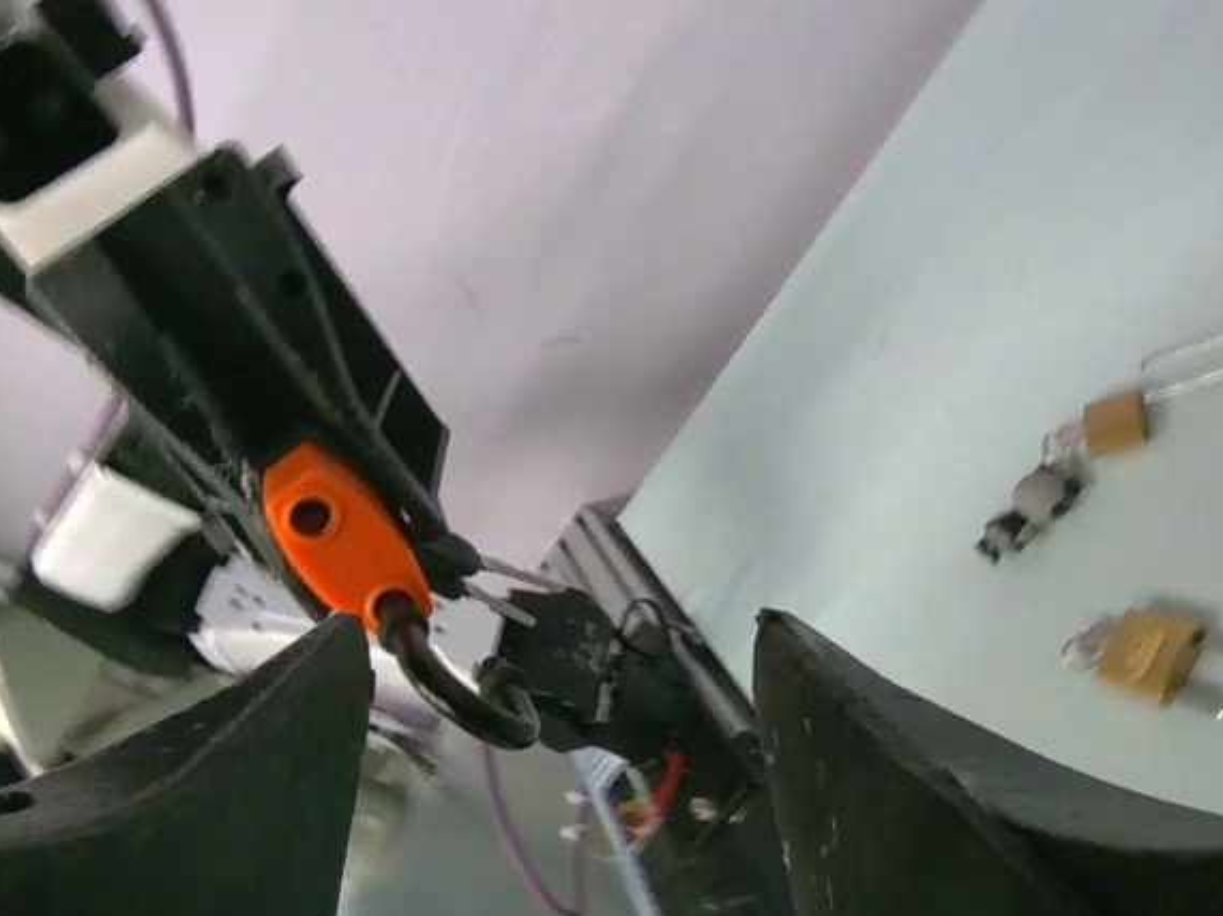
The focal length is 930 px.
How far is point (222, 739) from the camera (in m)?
0.09
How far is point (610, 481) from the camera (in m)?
0.91
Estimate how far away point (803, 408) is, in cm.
68.8
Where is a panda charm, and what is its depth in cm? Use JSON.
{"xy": [1048, 492], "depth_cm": 46.4}
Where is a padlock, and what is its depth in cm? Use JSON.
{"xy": [1142, 648], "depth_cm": 38.9}
